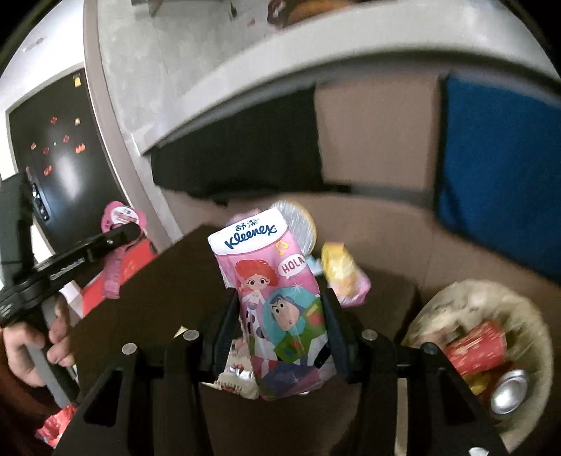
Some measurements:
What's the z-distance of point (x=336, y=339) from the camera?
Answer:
That's 8.6 cm.
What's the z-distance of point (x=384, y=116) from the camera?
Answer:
That's 18.5 cm.
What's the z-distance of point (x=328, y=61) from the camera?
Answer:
That's 17.0 cm.
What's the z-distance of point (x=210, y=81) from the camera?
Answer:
That's 26.8 cm.
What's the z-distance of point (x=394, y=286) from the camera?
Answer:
That's 27.7 cm.
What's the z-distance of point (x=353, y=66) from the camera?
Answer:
That's 17.0 cm.
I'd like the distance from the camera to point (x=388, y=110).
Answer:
I'd estimate 17.8 cm.
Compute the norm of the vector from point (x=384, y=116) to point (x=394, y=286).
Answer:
Close to 22.8 cm.
